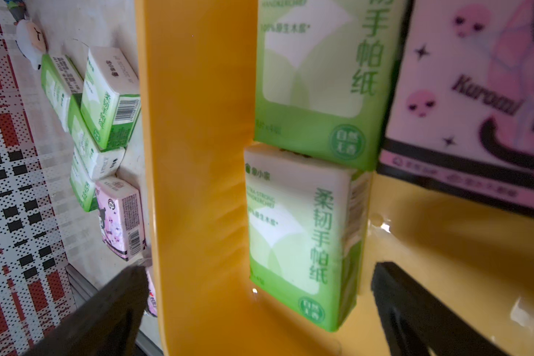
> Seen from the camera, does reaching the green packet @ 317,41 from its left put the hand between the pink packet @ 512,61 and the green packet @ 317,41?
No.
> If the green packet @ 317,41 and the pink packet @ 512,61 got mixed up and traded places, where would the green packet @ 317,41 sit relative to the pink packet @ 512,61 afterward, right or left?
Right.
